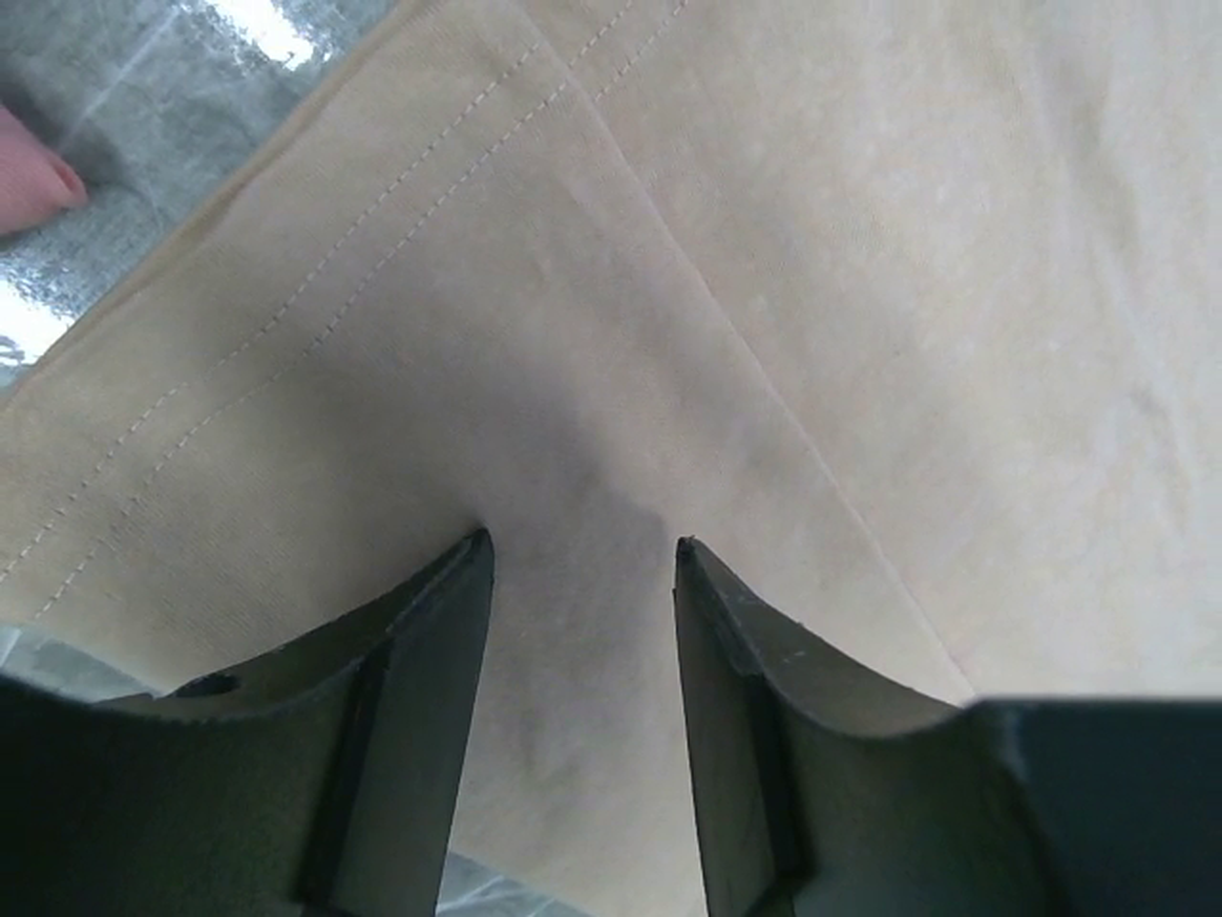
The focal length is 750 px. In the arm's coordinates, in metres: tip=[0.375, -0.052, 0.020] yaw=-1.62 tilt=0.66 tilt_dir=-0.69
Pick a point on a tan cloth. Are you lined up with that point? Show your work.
Tan cloth: at (837, 291)
Spot straight below the gripper: (560, 531)
Offset right in the image ≈ 0.064 m
Offset up in the image ≈ 0.046 m
Image right, in the arm's axes = (cos(yaw), sin(yaw)) = (cos(-1.62), sin(-1.62)) = (-0.049, -0.999)
Image up, in the arm's axes = (-sin(yaw), cos(yaw)) = (0.999, -0.049)
Move = offset right × image right + offset up × image up = 0.064 × (-0.049, -0.999) + 0.046 × (0.999, -0.049) = (0.043, -0.066) m
Goal = tip + move = (0.375, -0.052) + (0.043, -0.066) = (0.418, -0.118) m
Distance to move = √(0.043² + (-0.066)²) = 0.079 m
Lined up (within 0.02 m)? 0.079 ≥ 0.02, so no
